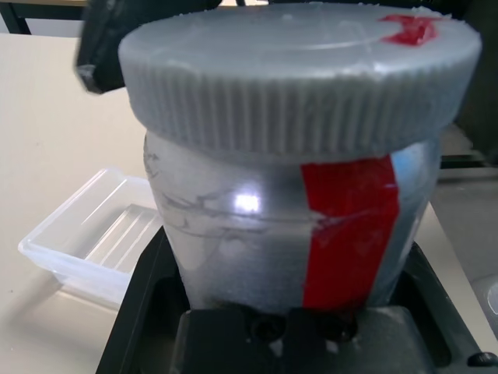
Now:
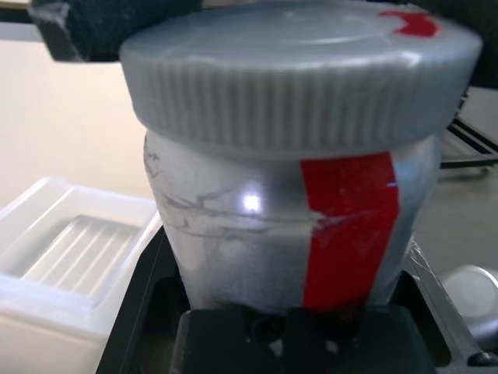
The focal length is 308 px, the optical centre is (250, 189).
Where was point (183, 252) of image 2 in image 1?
on the gripper
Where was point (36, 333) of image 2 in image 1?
[99, 311]
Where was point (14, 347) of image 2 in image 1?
[81, 322]
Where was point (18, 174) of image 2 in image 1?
[78, 165]
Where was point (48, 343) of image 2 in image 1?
[109, 321]
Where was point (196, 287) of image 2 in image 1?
on the gripper
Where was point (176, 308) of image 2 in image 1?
on the gripper
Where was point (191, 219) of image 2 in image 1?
on the gripper
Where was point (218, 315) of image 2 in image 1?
on the gripper
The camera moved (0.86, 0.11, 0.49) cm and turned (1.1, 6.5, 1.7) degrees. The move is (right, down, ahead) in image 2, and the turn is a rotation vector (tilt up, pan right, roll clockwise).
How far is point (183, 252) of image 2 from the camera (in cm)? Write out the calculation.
In image 1: it moves with the camera, so can't triangulate
Depth by eye ~ 6.8 cm
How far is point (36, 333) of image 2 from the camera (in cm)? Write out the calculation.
In image 1: (99, 311)
Lens distortion: small
Corrected for the turn = (99, 311) rotated by (-1.1, -6.5, -1.7) degrees = (56, 332)
Parallax in x = 56 - 36 = 20 px
Pixels from centre = 56 - 250 = -194 px
Depth = (focal length * move right - pixels from centre * move ahead) / parallax = (308 * 0.86 - (-194) * 0.49) / 20 = (264.88 - (-95.06)) / 20 = 359.94 / 20 = 18.0 cm
